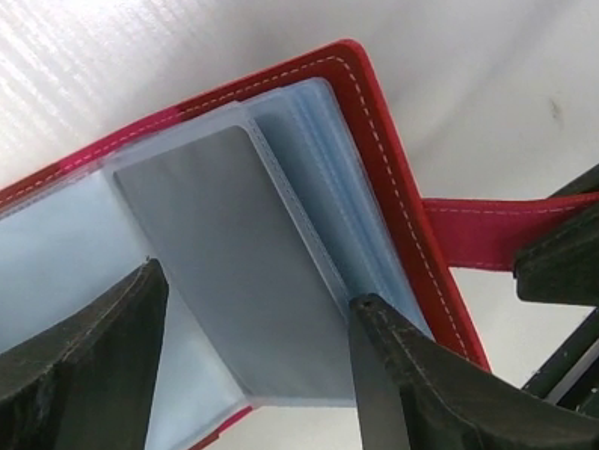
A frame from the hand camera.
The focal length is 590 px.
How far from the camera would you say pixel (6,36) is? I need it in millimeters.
Roughly 157 millimeters from the viewpoint.
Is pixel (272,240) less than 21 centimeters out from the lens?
yes
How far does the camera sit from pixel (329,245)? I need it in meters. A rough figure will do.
About 0.14 meters.
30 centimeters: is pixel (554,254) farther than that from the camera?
no
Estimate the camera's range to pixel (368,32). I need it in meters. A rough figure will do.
Roughly 0.20 meters.
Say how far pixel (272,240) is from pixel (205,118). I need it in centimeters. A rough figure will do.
They're about 3 centimeters apart.
